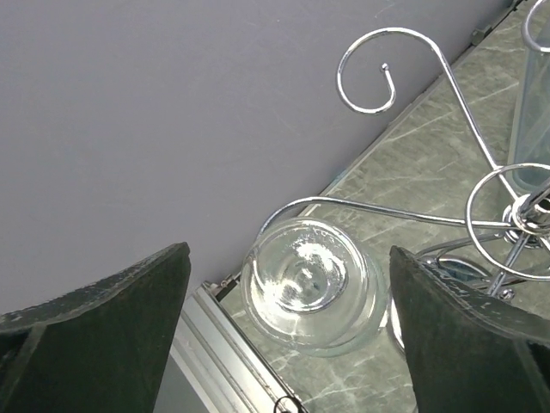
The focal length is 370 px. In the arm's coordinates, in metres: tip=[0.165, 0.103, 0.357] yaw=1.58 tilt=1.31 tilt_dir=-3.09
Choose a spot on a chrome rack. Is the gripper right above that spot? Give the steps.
Chrome rack: pixel (534, 211)
Going straight down, the gripper lands at: (351, 336)
Error right in the picture ~ 0.099 m
Error up in the picture ~ 0.016 m
Picture right, in the arm's axes = (cos(yaw), sin(yaw)) = (cos(1.58), sin(1.58)) = (-0.009, 1.000)
Picture up, in the arm's axes = (-sin(yaw), cos(yaw)) = (-1.000, -0.009)
Move = error right * picture right + error up * picture up = 0.099 * (-0.009, 1.000) + 0.016 * (-1.000, -0.009) = (-0.017, 0.099) m
Target = tip + move = (0.165, 0.103) + (-0.017, 0.099) = (0.148, 0.202) m
Length of the move = sqrt((-0.017)**2 + 0.099**2) = 0.100 m
Lined up (within 0.02 m)? 0.100 >= 0.02, so no
